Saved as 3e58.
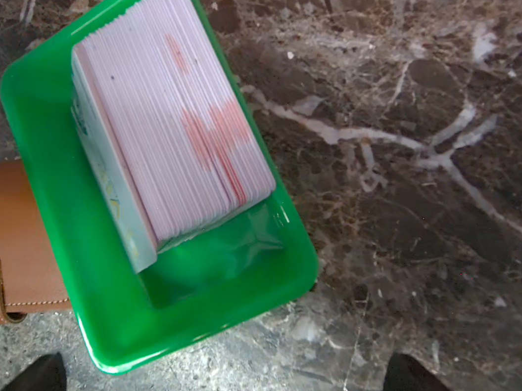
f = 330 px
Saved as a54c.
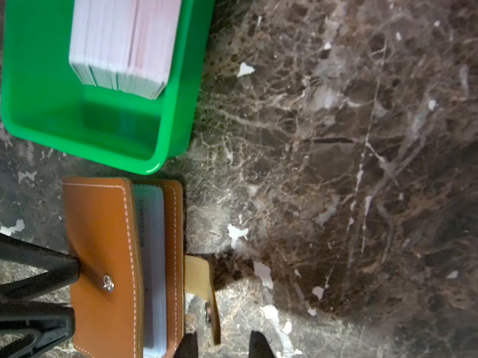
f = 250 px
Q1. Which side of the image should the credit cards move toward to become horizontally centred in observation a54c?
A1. Right.

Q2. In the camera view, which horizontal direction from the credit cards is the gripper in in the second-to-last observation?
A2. Right.

